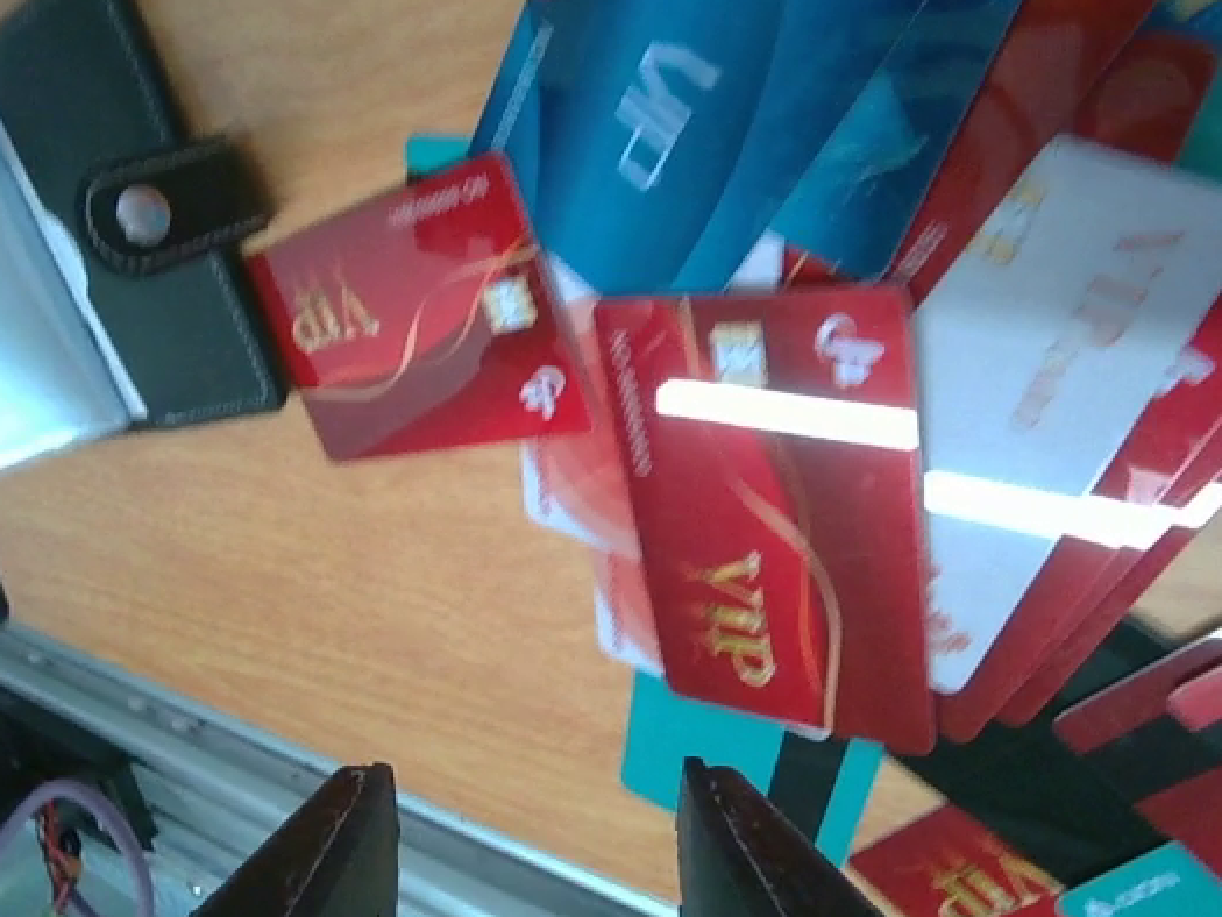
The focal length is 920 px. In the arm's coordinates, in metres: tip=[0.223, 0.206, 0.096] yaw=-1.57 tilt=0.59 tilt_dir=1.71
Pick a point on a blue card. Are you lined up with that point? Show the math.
Blue card: pixel (1160, 915)
Going straight down, the gripper lands at: (802, 493)
Error right in the picture ≈ 0.071 m
Error up in the picture ≈ -0.064 m
Picture right, in the arm's axes = (cos(yaw), sin(yaw)) = (cos(-1.57), sin(-1.57)) = (0.001, -1.000)
Picture up, in the arm's axes = (-sin(yaw), cos(yaw)) = (1.000, 0.001)
Move = error right · picture right + error up · picture up = 0.071 · (0.001, -1.000) + (-0.064) · (1.000, 0.001) = (-0.064, -0.071) m
Goal = tip + move = (0.223, 0.206) + (-0.064, -0.071) = (0.159, 0.135) m
Distance to move = √((-0.064)² + (-0.071)²) = 0.096 m
Lined up (within 0.02 m)? 0.096 ≥ 0.02, so no
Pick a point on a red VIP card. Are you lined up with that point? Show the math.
Red VIP card: pixel (410, 303)
Going straight down, the gripper lands at: (802, 493)
Error right in the picture ≈ -0.086 m
Error up in the picture ≈ 0.016 m
Picture right, in the arm's axes = (cos(yaw), sin(yaw)) = (cos(-1.57), sin(-1.57)) = (0.001, -1.000)
Picture up, in the arm's axes = (-sin(yaw), cos(yaw)) = (1.000, 0.001)
Move = error right · picture right + error up · picture up = -0.086 · (0.001, -1.000) + 0.016 · (1.000, 0.001) = (0.016, 0.086) m
Goal = tip + move = (0.223, 0.206) + (0.016, 0.086) = (0.239, 0.292) m
Distance to move = √(0.016² + 0.086²) = 0.087 m
Lined up (within 0.02 m)? 0.087 ≥ 0.02, so no
